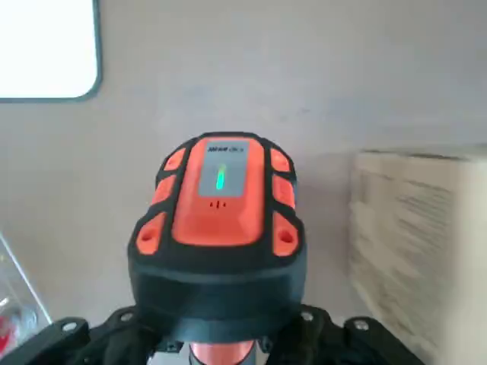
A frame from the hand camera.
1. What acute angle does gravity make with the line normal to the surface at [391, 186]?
About 89 deg
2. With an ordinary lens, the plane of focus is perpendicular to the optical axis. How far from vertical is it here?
About 81 deg
